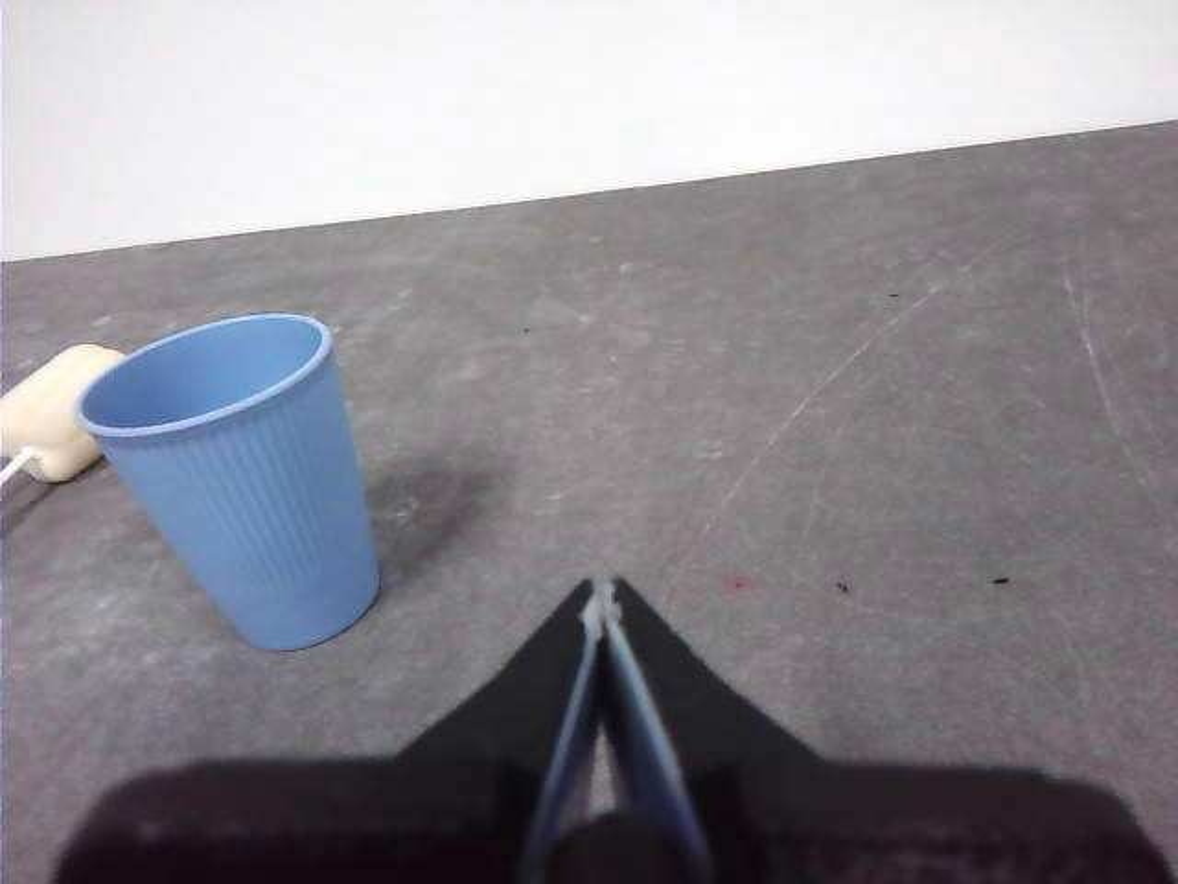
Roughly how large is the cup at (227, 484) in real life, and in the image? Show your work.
Real size ~ 12.2 cm
Opposite edges: (194, 328), (262, 647)
Size in the image = sqrt((262 - 194)**2 + (647 - 328)**2) = 326 px
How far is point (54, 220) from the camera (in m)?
0.814
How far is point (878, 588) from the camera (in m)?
0.291
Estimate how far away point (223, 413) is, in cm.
25.1
